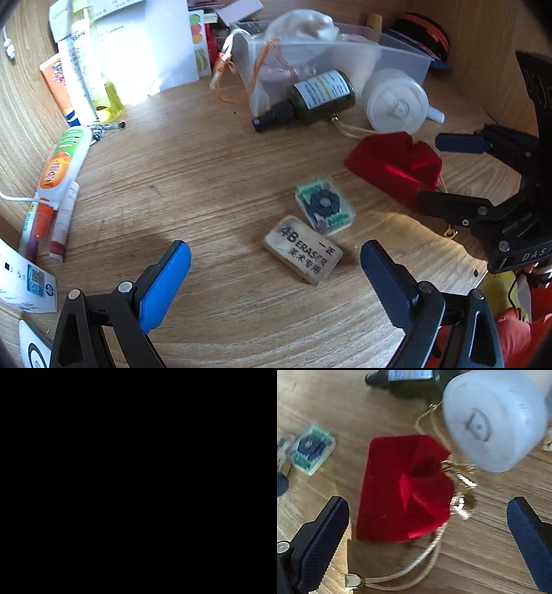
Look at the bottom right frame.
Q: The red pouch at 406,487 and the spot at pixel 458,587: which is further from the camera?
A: The red pouch at 406,487 is more distant.
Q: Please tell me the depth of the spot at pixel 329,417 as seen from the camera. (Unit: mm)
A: Estimated at 196 millimetres.
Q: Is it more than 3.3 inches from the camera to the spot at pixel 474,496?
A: Yes.
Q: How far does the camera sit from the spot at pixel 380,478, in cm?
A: Around 15.2 centimetres.
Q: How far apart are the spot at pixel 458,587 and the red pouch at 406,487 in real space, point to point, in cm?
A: 6.5 centimetres or so.
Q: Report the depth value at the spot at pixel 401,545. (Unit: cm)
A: The spot at pixel 401,545 sits about 13.0 centimetres away.
